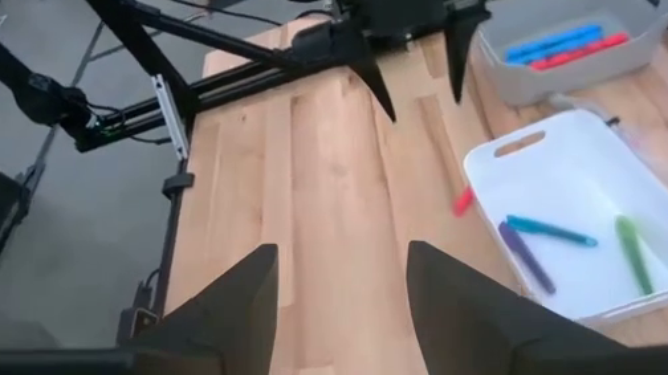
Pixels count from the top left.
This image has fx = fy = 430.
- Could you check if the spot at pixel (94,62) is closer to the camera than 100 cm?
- no
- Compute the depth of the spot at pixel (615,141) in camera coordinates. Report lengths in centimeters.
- 42.8 cm
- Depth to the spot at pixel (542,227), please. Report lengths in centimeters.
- 47.8 cm
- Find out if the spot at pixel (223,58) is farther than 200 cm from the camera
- no
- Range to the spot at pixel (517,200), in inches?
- 20.0 in
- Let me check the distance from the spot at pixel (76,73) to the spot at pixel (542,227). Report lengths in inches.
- 133.1 in
